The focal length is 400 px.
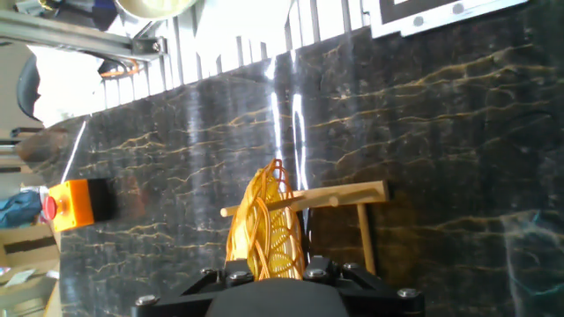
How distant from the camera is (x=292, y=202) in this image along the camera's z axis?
41.9 centimetres

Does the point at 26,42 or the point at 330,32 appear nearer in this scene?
the point at 330,32

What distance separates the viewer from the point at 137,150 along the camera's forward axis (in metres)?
0.661

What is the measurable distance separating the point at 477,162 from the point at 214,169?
33.9 cm

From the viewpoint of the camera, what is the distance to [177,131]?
606 millimetres

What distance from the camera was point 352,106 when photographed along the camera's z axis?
17.41 inches

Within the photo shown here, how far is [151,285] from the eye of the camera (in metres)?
0.650

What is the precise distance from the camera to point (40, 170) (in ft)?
2.489

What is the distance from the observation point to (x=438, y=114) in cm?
39.1

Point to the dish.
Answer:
(267, 229)

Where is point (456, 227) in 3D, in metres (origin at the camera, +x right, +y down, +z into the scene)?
(0.165, 0.070, 0.384)

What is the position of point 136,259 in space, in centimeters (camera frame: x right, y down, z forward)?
(-24.9, 17.5, 67.1)

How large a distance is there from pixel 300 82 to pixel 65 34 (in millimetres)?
316

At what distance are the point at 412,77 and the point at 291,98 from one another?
14.8 cm

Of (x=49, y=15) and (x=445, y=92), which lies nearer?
(x=445, y=92)

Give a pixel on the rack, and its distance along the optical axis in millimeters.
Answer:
(356, 193), 417 millimeters

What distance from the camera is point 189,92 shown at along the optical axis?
58.9 centimetres

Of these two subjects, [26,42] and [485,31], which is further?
[26,42]

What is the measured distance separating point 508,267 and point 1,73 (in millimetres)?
1944
